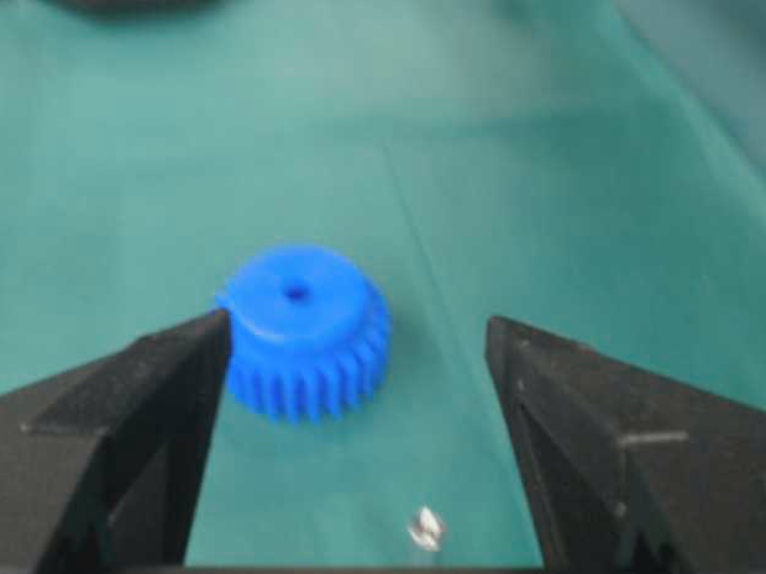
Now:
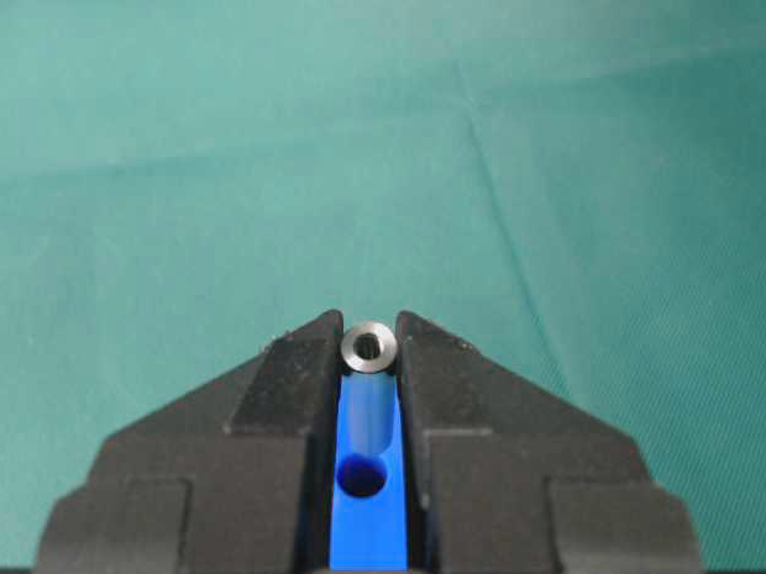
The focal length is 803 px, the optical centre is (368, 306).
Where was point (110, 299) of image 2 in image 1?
[132, 237]
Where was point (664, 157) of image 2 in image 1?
[512, 167]
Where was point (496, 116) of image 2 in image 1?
[401, 143]
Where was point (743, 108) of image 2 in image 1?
[567, 141]
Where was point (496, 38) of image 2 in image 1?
[404, 100]
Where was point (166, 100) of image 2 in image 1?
[174, 129]
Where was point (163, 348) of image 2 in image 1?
[168, 264]
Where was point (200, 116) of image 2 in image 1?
[198, 139]
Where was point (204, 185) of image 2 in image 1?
[199, 177]
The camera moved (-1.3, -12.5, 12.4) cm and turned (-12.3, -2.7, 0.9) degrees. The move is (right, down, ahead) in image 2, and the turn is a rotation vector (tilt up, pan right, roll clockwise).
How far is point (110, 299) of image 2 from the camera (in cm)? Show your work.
Match in image 1: (132, 237)
Lens distortion: small
Corrected for the turn = (132, 237) rotated by (12.3, 2.7, -0.9) degrees = (161, 63)
Shift in y = 63 - 299 = -236 px
Pixels from centre = 63 - 306 = -243 px
Depth = (focal length * move down - pixels from centre * move ahead) / shift = (803 * (-12.5) - (-243) * 12.4) / (-236) = (-10037.5 - (-3013.2)) / (-236) = -7024.3 / (-236) = 29.8 cm
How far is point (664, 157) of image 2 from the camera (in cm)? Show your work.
Match in image 1: (512, 167)
Lens distortion: small
Corrected for the turn = (512, 167) rotated by (12.3, 2.7, -0.9) degrees = (558, -26)
Shift in y = -26 - 157 = -183 px
Pixels from centre = -26 - 306 = -332 px
Depth = (focal length * move down - pixels from centre * move ahead) / shift = (803 * (-12.5) - (-332) * 12.4) / (-183) = (-10037.5 - (-4116.8)) / (-183) = -5920.7 / (-183) = 32.4 cm
